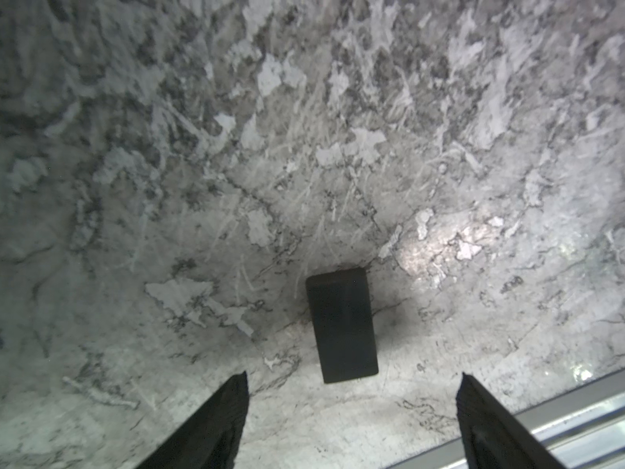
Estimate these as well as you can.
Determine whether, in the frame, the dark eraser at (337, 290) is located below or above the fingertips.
above
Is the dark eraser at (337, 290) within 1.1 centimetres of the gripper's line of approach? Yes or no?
no
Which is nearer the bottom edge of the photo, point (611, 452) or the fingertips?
point (611, 452)
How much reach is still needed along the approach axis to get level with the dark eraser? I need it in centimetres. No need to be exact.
2 centimetres
